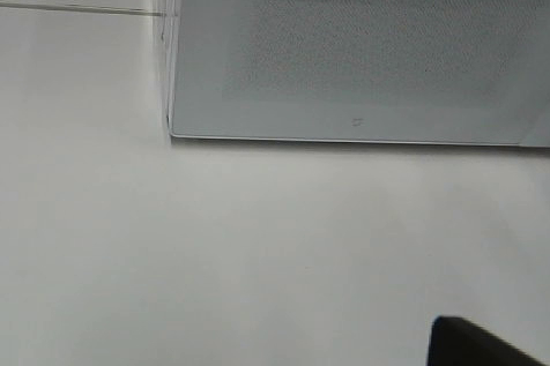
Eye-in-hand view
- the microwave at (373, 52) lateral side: Right
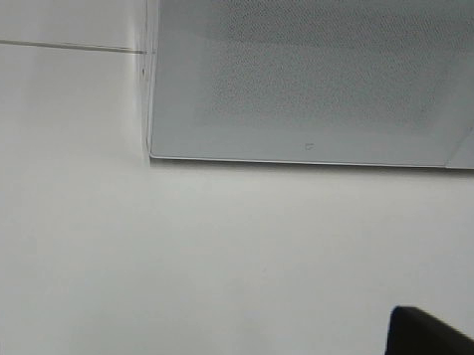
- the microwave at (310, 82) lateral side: Right
